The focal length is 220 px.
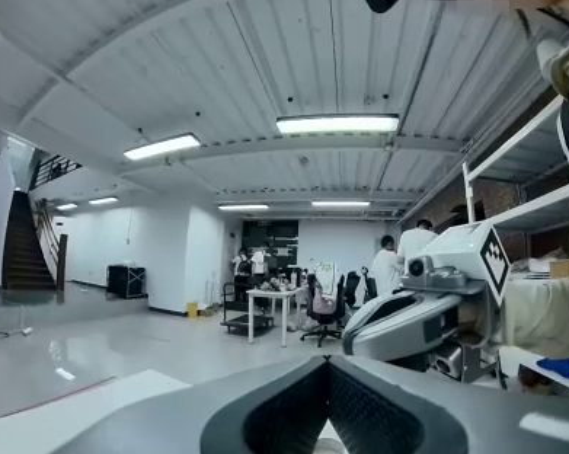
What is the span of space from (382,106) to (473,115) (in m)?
1.14

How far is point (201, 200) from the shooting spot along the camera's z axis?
492.9 centimetres

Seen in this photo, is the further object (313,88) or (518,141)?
(313,88)

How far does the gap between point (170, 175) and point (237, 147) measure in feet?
6.54

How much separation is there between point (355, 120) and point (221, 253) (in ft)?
13.74

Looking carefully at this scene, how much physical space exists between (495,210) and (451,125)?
120.9 cm

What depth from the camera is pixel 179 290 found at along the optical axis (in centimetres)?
435.2

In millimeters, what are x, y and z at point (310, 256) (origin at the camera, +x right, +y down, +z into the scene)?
(542, 628, 4588)

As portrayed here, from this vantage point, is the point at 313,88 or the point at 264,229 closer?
the point at 313,88

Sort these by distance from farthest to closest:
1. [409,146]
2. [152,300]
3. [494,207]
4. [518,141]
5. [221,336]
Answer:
[152,300]
[221,336]
[409,146]
[494,207]
[518,141]

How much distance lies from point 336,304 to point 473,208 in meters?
1.99

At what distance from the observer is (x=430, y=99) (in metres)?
1.90

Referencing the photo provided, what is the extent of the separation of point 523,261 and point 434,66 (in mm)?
1843

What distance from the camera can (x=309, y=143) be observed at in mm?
2870

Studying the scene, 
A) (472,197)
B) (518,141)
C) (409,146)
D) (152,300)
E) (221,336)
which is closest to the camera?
(518,141)

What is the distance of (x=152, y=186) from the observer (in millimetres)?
4709

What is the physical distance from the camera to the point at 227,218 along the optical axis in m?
5.21

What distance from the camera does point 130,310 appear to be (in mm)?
4016

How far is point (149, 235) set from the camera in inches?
185.48

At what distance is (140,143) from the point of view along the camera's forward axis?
3.08m

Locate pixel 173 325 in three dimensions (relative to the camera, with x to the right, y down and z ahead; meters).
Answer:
(-1.995, 1.646, 3.552)

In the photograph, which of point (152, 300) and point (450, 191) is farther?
point (152, 300)

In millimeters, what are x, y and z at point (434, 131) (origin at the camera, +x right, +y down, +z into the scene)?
(1878, -1320, 2366)
